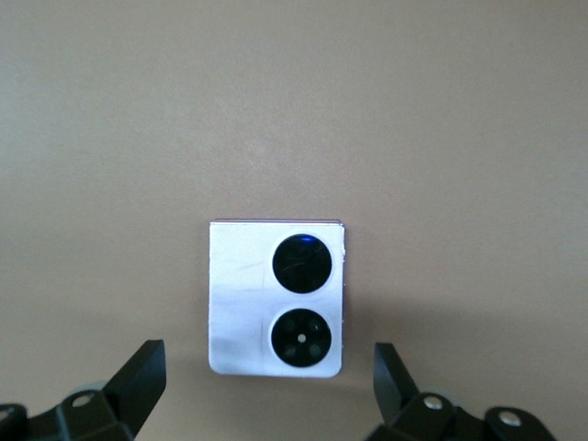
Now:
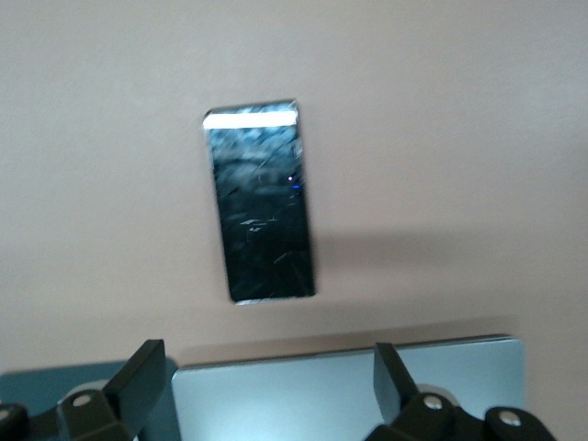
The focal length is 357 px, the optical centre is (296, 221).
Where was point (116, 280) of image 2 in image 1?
[95, 356]
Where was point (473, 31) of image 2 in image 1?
out of view
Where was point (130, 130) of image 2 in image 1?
[173, 162]
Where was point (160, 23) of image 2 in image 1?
[248, 40]
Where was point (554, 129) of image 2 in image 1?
out of view
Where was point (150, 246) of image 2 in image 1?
[155, 320]
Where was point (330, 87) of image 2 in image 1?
[451, 163]
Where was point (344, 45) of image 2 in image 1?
[481, 113]
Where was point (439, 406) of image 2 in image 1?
on the gripper
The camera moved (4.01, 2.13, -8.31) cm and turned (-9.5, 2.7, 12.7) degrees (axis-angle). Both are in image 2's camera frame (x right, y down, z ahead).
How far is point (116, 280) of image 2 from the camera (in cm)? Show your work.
Match in image 1: (95, 356)
Lens distortion: small
Corrected for the turn = (95, 356) rotated by (9.5, -2.7, -12.7) degrees = (112, 335)
Disparity in y = 335 - 280 = 55 px
Pixels from centre = 335 - 221 = 114 px
Depth = (focal length * move down - pixels from centre * move ahead) / disparity = (357 * 2.13 - 114 * (-8.31)) / 55 = (760.41 - (-947.34)) / 55 = 1707.75 / 55 = 31.1 cm
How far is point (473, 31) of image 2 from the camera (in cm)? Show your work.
Match in image 1: out of view, so can't triangulate
Estimated depth ~ 27.6 cm
